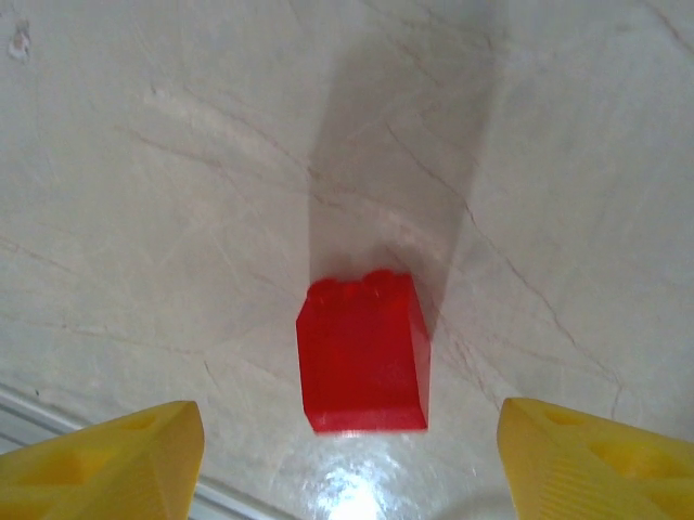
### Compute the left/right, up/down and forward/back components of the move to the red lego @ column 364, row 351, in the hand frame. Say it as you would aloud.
right by zero centimetres, up by zero centimetres and forward by two centimetres

